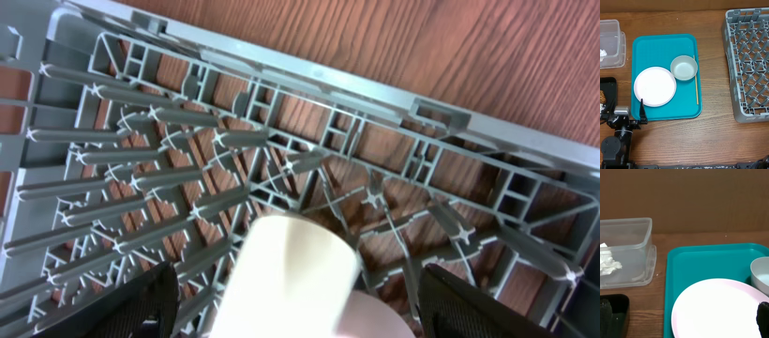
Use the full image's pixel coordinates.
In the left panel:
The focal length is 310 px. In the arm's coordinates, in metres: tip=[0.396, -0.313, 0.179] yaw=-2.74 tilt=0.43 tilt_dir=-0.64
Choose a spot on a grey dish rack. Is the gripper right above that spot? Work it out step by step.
Grey dish rack: pixel (394, 141)
Spot straight below the gripper: (322, 234)
Offset right in the picture: about 0.040 m
Offset up in the picture: about 0.048 m
Picture right, in the arm's axes = (cos(yaw), sin(yaw)) = (cos(-2.74), sin(-2.74)) = (-0.920, -0.391)
Picture up, in the arm's axes = (-sin(yaw), cos(yaw)) = (0.391, -0.920)
Move = offset right * picture right + offset up * picture up = 0.040 * (-0.920, -0.391) + 0.048 * (0.391, -0.920) = (-0.018, -0.060) m
Goal = tip + move = (0.396, -0.313) + (-0.018, -0.060) = (0.378, -0.373) m
Length of the move = sqrt((-0.018)^2 + (-0.060)^2) = 0.063 m
Lined up (within 0.02 m)? 0.063 >= 0.02, so no
